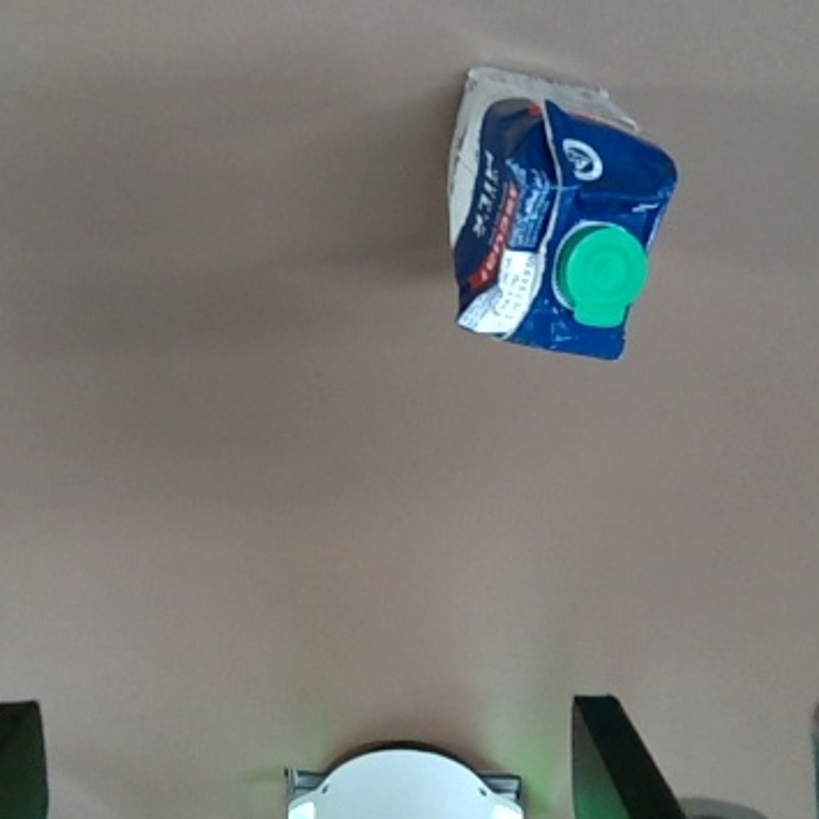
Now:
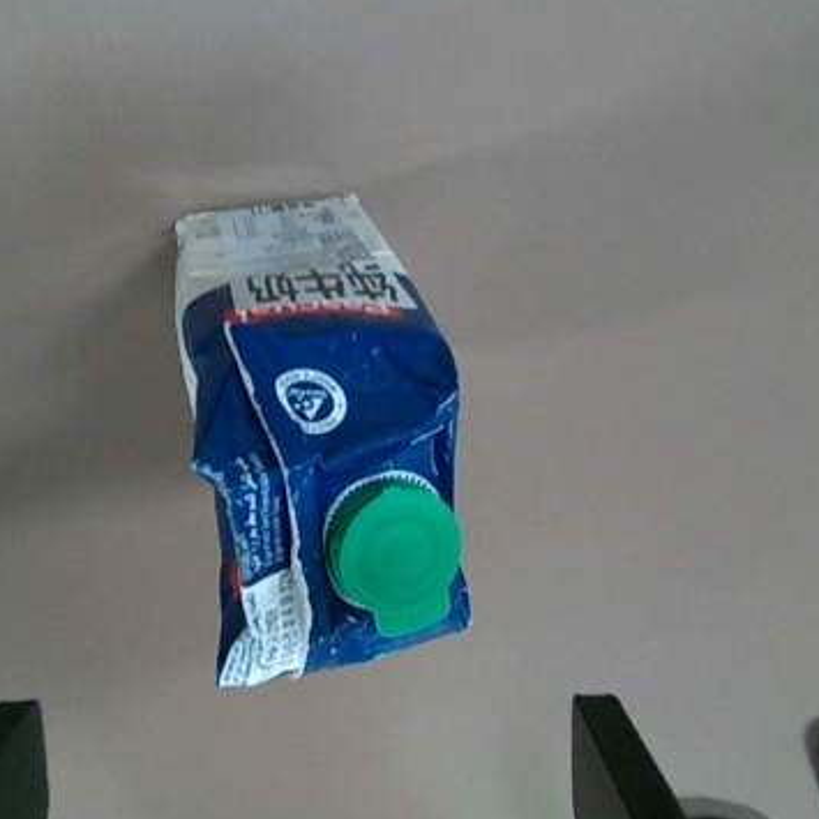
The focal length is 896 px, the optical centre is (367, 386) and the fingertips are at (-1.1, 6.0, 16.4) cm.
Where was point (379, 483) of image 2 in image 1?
[605, 226]
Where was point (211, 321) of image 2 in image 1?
[518, 107]
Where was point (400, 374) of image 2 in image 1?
[640, 166]
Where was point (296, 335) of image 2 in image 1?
[581, 124]
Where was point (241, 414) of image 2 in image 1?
[539, 149]
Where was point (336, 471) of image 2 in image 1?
[586, 202]
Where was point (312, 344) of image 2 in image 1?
[590, 132]
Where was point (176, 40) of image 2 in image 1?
out of view
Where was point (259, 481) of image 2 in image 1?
[543, 185]
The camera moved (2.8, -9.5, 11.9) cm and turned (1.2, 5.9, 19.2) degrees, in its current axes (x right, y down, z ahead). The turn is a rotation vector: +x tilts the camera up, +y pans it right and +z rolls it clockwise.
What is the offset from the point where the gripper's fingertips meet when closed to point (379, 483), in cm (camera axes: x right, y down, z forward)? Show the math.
Same point in image 1: (605, 226)
Lens distortion: small
Without the rotation = (605, 226) rotated by (-1.2, -5.9, -19.2) degrees = (449, 195)
Parallax in y = 195 − 483 = -288 px
Pixels from centre = 195 − 386 = -191 px
Depth = (focal length × move down − pixels from centre × move ahead) ÷ parallax = (896 × (-9.5) − (-191) × 11.9) ÷ (-288) = (-8512 − (-2272.9)) ÷ (-288) = -6239.1 ÷ (-288) = 21.7 cm
Right of the camera = (x − centre x) × depth ÷ focal length = (379 − 367) × 21.7 ÷ 896 = 0.3 cm
Down from the camera = (y − centre y) × depth ÷ focal length = (483 − 386) × 21.7 ÷ 896 = 2.3 cm
From the fingertips = (right, down, depth) − fingertips = (0.3, 2.3, 21.7) − (-1.1, 6.0, 16.4) = (1.4, -3.7, 5.3) cm
If I closed now, would that point be between the fingertips? no
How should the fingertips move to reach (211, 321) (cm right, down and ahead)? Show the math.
Same point in image 1: (518, 107)
Lens distortion: small
Without the rotation = (518, 107) rotated by (-1.2, -5.9, -19.2) degrees = (330, 110)
Parallax in y = 110 − 321 = -211 px
Pixels from centre = 110 − 386 = -276 px
Depth = (focal length × move down − pixels from centre × move ahead) ÷ parallax = (896 × (-9.5) − (-276) × 11.9) ÷ (-211) = (-8512 − (-3284.4)) ÷ (-211) = -5227.6 ÷ (-211) = 24.8 cm
Right of the camera = (x − centre x) × depth ÷ focal length = (211 − 367) × 24.8 ÷ 896 = -4.3 cm
Down from the camera = (y − centre y) × depth ÷ focal length = (321 − 386) × 24.8 ÷ 896 = -1.8 cm
From the fingertips = (right, down, depth) − fingertips = (-4.3, -1.8, 24.8) − (-1.1, 6.0, 16.4) = (-3.2, -7.8, 8.4) cm
If I closed now, would that point be between the fingertips? no
